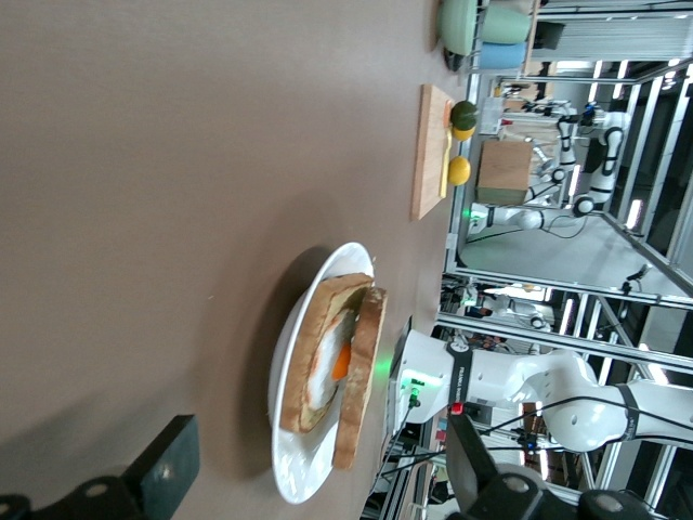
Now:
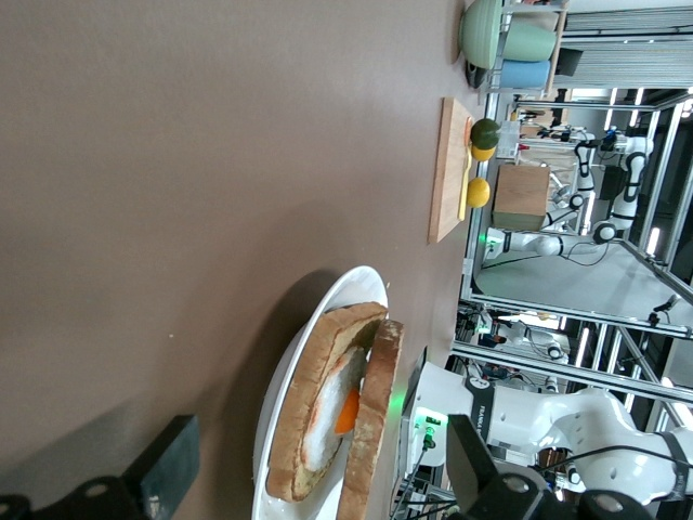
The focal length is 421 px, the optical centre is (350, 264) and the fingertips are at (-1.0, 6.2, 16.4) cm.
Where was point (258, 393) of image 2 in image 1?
[270, 347]
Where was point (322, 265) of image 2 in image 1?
[317, 243]
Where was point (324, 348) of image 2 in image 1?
[322, 308]
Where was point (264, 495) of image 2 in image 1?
[279, 432]
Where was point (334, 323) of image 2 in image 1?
[329, 288]
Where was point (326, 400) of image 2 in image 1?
[324, 351]
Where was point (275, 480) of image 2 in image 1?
[285, 415]
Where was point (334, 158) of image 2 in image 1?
[325, 150]
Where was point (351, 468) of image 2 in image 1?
[345, 404]
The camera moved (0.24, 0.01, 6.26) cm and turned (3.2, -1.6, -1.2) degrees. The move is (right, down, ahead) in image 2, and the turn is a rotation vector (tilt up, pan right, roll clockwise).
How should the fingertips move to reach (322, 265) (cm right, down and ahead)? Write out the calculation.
In image 1: (317, 243)
Lens distortion: small
Corrected for the turn = (317, 243) rotated by (-3.2, 1.6, 1.2) degrees = (329, 266)
Shift in x = 329 - 322 = 7 px, too small to triangulate
Estimated depth ≈ 31.8 cm
Right of the camera = (x - centre x) * depth / focal length = (322 - 350) * 31.8 / 421 = -2.1 cm
Down from the camera = (y - centre y) * depth / focal length = (265 - 264) * 31.8 / 421 = 0.1 cm
From the fingertips = (right, down, depth) - fingertips = (-2.1, 0.1, 31.8) - (-1.0, 6.2, 16.4) = (-1.1, -6.1, 15.4) cm
If I closed now, would that point be between the fingertips? no
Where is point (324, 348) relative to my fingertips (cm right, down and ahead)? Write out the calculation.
In image 1: (322, 308)
Lens distortion: small
Corrected for the turn = (322, 308) rotated by (-3.2, 1.6, 1.2) degrees = (332, 331)
Shift in y = 331 - 348 = -17 px
Pixels from centre = 331 - 264 = 67 px
Depth = (focal length * move down - pixels from centre * move ahead) / shift = (421 * 0.01 - 67 * 6.26) / (-17) = (4.21 - 419.42) / (-17) = -415.21 / (-17) = 24.4 cm
Right of the camera = (x - centre x) * depth / focal length = (324 - 350) * 24.4 / 421 = -1.5 cm
Down from the camera = (y - centre y) * depth / focal length = (348 - 264) * 24.4 / 421 = 4.9 cm
From the fingertips = (right, down, depth) - fingertips = (-1.5, 4.9, 24.4) - (-1.0, 6.2, 16.4) = (-0.5, -1.3, 8.0) cm
If I closed now, would that point be between the fingertips? no
